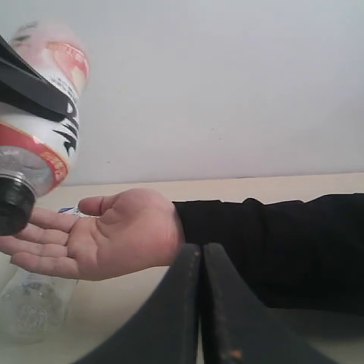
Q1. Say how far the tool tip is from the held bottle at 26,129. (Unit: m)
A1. roughly 0.122 m

